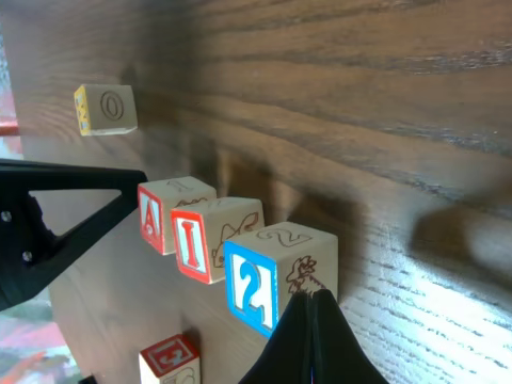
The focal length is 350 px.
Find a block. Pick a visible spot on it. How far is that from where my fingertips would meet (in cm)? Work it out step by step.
Where the fingertips would meet: at (306, 317), depth ≈ 9.5 cm
Block: at (281, 257), depth ≈ 10.7 cm
Forward = object depth - fingertip depth = 10.7 - 9.5 = 1.2 cm
Right of the fingertips ≈ -0.8 cm
Down from the fingertips ≈ -1.4 cm
Distance = √(forward² + right² + down²) = √(1.2² + (-0.8)² + (-1.4)²) = 2.0 cm
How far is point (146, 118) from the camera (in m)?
0.23
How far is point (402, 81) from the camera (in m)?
0.10
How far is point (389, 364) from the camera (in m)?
0.12
